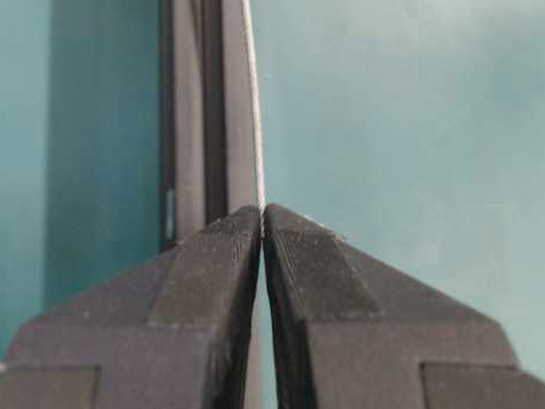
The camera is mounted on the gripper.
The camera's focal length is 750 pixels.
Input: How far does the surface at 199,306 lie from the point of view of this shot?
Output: 4.0 in
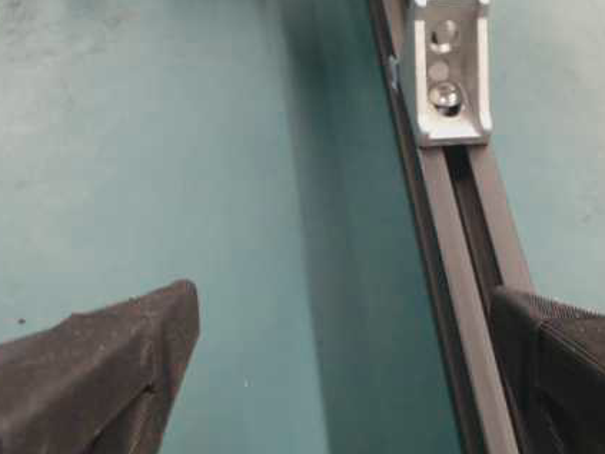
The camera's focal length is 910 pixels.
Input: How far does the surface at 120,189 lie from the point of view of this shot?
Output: 10.5 in
